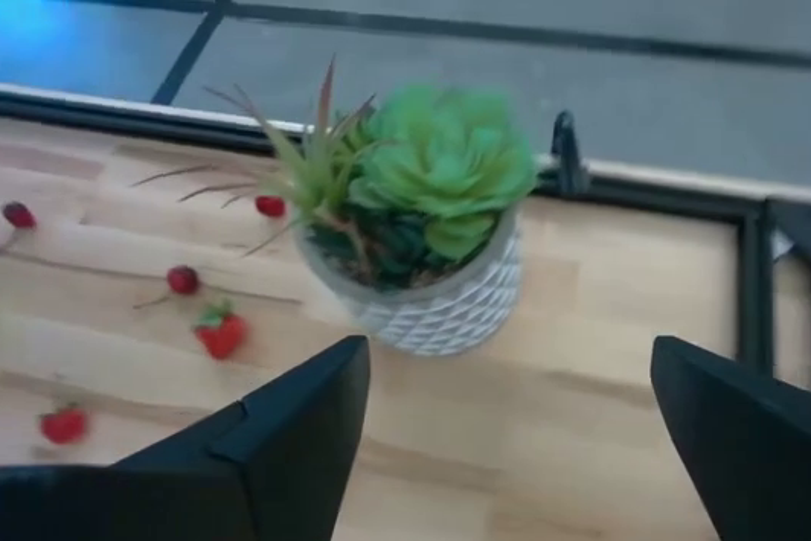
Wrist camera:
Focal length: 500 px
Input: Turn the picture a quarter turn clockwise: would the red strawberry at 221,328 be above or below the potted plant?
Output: above
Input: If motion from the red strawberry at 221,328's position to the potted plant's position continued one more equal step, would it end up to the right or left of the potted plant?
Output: right
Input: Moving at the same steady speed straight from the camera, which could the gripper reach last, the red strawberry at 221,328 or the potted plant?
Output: the red strawberry
